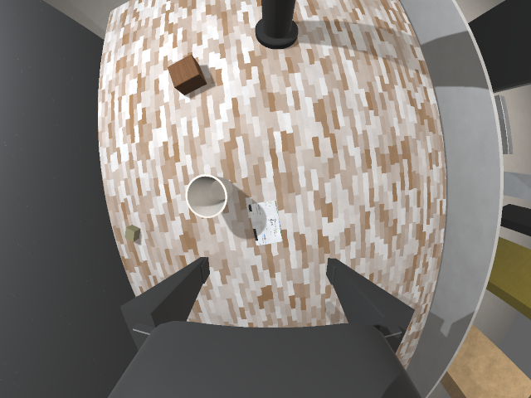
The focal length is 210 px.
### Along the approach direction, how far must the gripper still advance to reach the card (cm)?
~23.8 cm.

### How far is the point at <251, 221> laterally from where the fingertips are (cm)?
Left by 3.3 cm.

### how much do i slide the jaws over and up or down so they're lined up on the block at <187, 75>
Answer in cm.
Left by 14.9 cm, up by 26.1 cm.

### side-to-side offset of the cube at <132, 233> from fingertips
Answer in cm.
Left by 30.1 cm.

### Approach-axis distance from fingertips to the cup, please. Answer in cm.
~21.8 cm.

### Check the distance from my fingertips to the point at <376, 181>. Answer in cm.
~33.2 cm.

